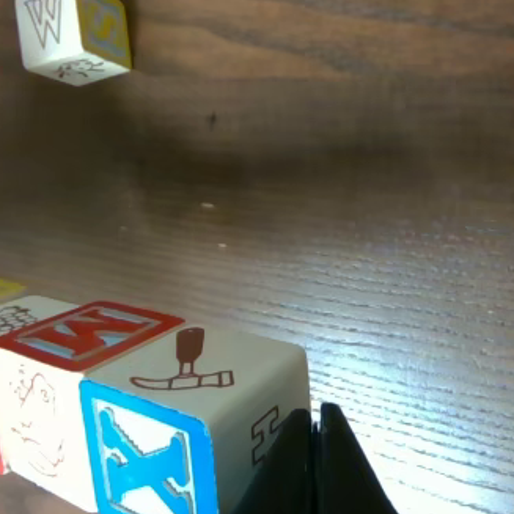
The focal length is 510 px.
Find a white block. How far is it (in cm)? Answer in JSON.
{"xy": [73, 18], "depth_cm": 19.0}
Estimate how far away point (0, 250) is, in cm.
25.4
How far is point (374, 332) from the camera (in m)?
0.191
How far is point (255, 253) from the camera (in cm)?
20.6
